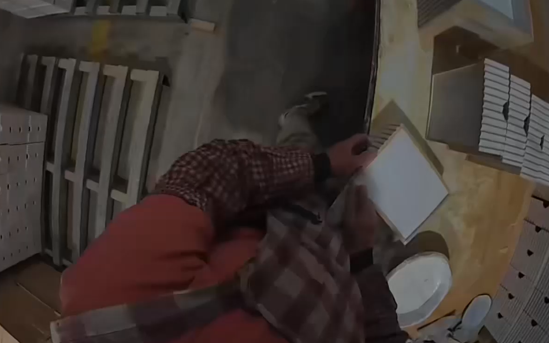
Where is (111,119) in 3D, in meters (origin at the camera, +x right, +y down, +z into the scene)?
(-0.700, -0.217, 1.078)

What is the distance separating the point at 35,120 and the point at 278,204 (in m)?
1.269

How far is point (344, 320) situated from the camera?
0.278 metres

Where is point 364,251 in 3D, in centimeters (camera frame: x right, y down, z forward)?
(15.5, 13.6, 45.2)

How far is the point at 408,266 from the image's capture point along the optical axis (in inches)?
21.11

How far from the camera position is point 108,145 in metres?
1.097

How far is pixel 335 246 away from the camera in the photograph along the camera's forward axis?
414 millimetres

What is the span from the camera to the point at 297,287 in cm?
24.2

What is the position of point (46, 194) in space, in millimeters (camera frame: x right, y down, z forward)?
(-1215, 174, 1192)

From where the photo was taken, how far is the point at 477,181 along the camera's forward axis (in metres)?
0.541

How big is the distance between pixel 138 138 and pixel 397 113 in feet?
3.222

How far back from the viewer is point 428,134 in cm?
52.4

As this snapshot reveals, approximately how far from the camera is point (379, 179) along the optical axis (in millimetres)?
474

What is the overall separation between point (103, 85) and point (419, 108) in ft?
4.225

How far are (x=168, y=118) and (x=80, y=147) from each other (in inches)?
18.17

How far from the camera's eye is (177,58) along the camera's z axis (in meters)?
1.126

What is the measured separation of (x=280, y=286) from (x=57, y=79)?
143.1 cm
